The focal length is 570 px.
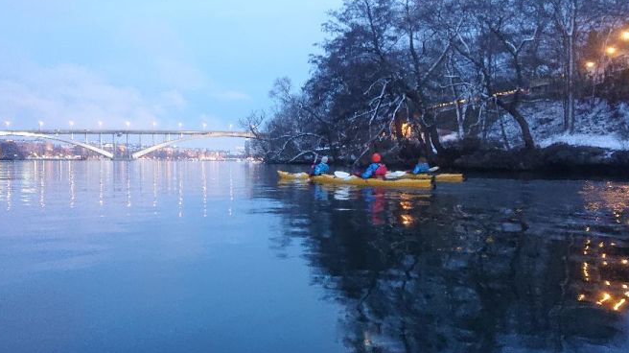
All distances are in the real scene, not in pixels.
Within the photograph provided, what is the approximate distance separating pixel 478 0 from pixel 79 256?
1177 inches

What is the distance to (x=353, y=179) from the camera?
2512 centimetres

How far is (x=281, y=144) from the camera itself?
72.8 m

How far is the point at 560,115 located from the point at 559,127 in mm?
2485

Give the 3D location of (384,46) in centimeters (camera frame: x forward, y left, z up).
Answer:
(3983, -486, 898)

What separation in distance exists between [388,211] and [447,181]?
1246 centimetres

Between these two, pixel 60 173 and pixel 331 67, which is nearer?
pixel 331 67

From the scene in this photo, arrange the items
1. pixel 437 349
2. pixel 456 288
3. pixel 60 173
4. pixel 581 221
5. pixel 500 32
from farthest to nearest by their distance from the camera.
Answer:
pixel 60 173 → pixel 500 32 → pixel 581 221 → pixel 456 288 → pixel 437 349

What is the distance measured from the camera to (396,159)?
48.5 metres

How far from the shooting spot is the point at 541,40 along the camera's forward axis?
3851 centimetres

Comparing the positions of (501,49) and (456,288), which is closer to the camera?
(456,288)

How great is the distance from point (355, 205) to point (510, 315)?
37.6 feet

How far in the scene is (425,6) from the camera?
36.4 metres

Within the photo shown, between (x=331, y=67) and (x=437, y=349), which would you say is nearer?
(x=437, y=349)

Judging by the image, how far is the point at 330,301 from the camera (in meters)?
6.62

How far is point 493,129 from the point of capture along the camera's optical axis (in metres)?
44.3

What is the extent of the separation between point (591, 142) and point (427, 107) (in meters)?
10.7

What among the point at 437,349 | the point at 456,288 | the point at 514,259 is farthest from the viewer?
the point at 514,259

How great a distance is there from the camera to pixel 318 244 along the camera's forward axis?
10.5 metres

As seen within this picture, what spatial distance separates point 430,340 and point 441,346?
17 centimetres

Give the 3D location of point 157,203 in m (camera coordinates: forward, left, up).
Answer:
(19.35, 5.35, -0.93)

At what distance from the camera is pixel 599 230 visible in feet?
39.1

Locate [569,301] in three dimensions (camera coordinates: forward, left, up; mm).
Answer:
(6512, -2868, -1412)
